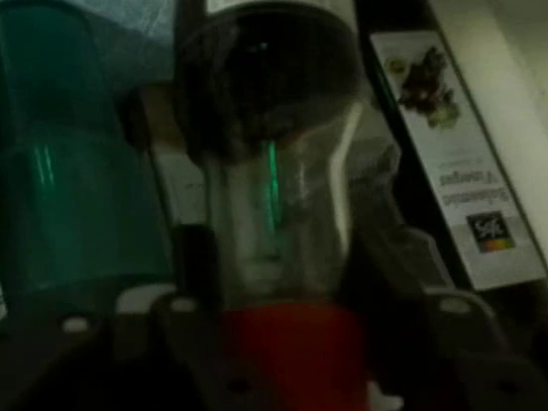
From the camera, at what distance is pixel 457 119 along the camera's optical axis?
387 mm

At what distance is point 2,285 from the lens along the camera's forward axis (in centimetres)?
25.8

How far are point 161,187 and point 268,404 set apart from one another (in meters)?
0.274

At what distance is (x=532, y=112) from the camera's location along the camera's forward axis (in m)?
0.376

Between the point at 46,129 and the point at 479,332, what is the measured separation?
20.4 cm

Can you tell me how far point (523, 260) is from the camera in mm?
366

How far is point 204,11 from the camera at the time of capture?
0.573 feet

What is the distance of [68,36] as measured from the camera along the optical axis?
1.029ft

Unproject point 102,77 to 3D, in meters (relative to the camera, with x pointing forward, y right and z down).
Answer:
(0.324, -0.078, -0.059)

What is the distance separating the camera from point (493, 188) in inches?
14.88

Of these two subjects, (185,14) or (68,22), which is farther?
(68,22)

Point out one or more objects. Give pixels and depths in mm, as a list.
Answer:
- teal cup (69,163): 280 mm

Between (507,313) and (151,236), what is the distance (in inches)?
6.67

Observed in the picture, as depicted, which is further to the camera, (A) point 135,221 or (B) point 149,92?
(B) point 149,92

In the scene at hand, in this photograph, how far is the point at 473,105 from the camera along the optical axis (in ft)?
1.316

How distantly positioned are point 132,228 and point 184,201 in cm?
7.4

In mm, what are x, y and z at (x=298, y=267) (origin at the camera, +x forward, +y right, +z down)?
(154, 5, 13)

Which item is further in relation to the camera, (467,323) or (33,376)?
(467,323)
